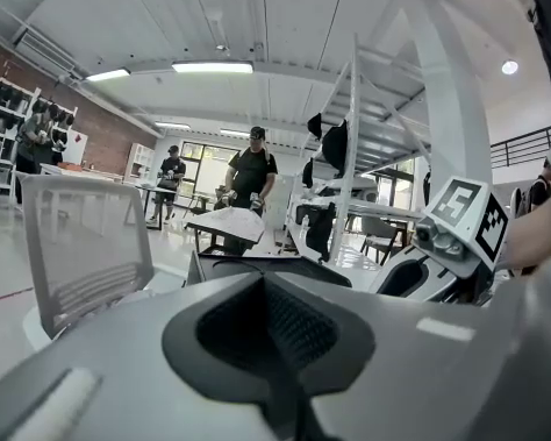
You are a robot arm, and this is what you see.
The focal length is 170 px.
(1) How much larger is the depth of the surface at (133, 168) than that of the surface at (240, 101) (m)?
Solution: Approx. 0.75 metres.
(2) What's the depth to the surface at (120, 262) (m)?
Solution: Approx. 0.51 metres.
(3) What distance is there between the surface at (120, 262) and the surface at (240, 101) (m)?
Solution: Approx. 3.85 metres.
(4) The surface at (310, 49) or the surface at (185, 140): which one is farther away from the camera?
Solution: The surface at (185, 140).
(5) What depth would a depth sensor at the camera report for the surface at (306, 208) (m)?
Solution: Approx. 2.91 metres.
